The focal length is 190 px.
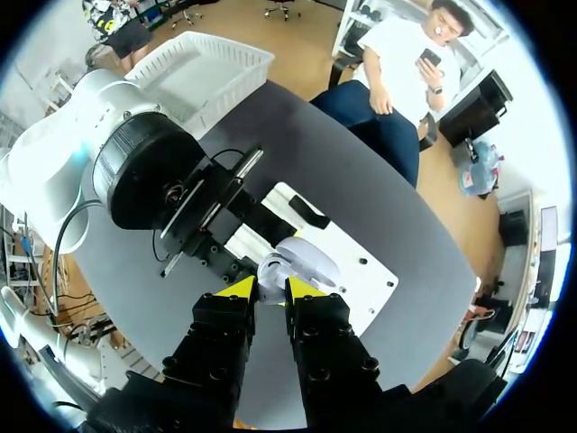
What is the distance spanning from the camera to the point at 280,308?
0.948ft

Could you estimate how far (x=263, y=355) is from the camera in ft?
0.887

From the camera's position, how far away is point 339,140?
0.351 metres

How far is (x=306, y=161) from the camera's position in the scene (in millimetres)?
338

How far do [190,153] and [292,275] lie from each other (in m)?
0.100

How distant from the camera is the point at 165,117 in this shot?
84 millimetres

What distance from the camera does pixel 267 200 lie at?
1.025 ft

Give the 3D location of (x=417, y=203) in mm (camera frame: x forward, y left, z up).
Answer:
(336, -305, 15)

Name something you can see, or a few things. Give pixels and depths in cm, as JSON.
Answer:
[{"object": "box", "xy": [212, 68], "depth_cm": 37.7}]

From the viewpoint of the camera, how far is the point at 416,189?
116.8 cm

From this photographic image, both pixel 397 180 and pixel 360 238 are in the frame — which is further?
pixel 397 180

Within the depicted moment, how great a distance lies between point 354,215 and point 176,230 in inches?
11.43

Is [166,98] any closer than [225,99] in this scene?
No

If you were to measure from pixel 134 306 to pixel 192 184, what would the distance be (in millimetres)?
346

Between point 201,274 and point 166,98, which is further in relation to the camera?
point 166,98

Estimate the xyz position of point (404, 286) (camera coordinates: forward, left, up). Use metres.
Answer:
(0.303, -0.255, -0.154)

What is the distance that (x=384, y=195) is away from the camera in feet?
1.097

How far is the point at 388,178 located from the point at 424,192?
1.235 meters
